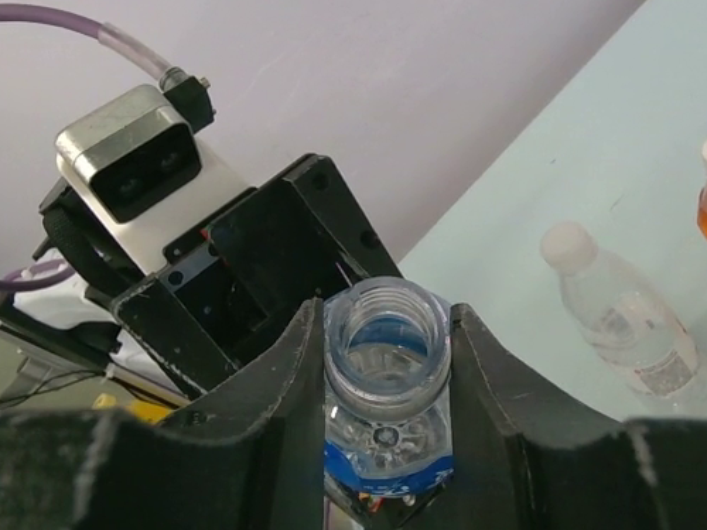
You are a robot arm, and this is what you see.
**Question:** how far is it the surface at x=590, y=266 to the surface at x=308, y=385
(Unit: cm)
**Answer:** 29.9 cm.

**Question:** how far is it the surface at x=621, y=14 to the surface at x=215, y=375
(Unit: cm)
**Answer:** 90.6 cm.

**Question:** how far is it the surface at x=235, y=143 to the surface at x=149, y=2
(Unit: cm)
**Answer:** 19.5 cm.

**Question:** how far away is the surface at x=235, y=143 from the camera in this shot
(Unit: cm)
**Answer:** 76.2 cm.

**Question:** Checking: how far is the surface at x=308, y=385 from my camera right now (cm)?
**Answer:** 9.0 cm.

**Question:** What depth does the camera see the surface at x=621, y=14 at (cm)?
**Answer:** 84.1 cm.

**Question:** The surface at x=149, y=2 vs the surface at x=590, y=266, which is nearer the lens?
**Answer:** The surface at x=590, y=266.

